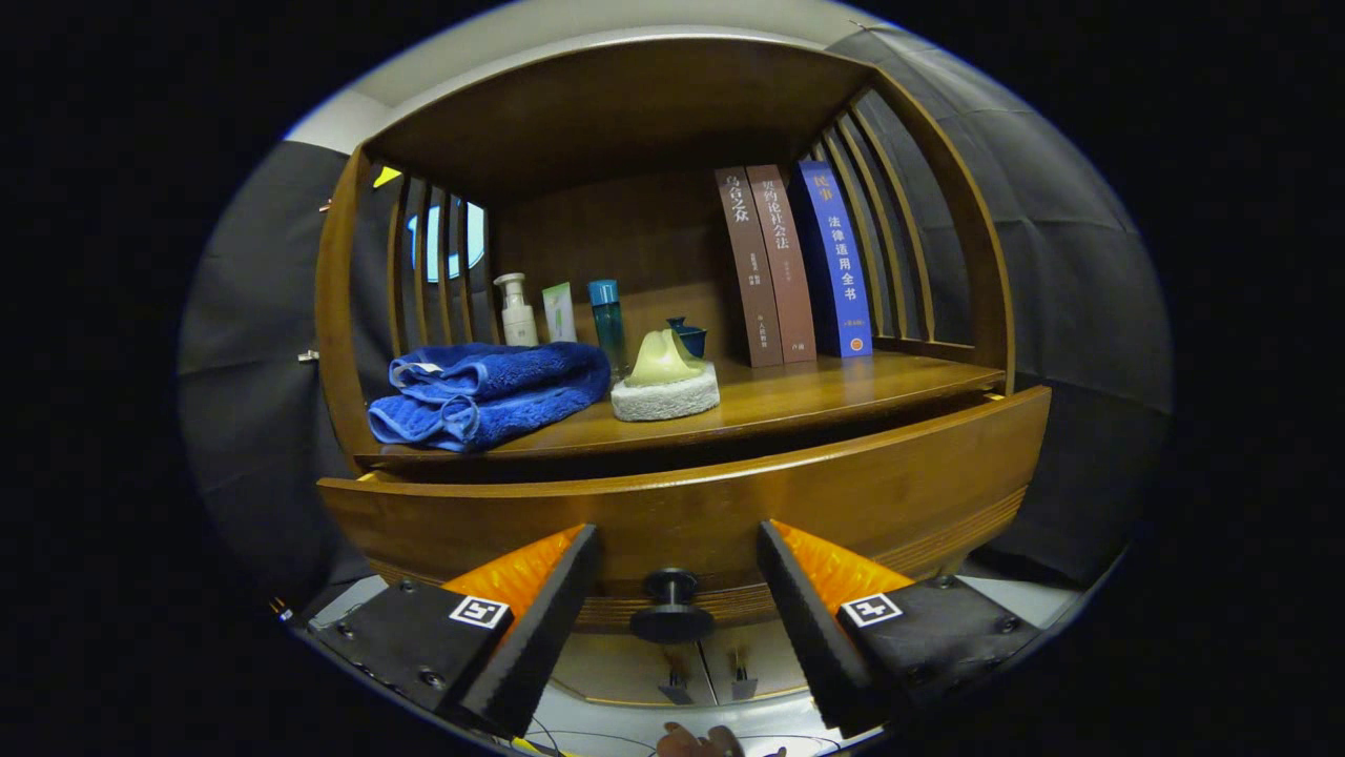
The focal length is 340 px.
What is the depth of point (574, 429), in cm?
21.9
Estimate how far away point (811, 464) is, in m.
0.129
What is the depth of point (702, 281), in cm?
50.1
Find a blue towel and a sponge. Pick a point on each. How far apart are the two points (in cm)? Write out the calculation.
Blue towel: at (488, 392), depth ≈ 20.8 cm
Sponge: at (684, 397), depth ≈ 20.9 cm
Difference across the image ≈ 13.3 cm
Depth difference = 20.9 - 20.8 = 0.1 cm
Straight-line distance = √(difference across the image² + depth difference²) = √(13.3² + 0.1²) = 13.3 cm
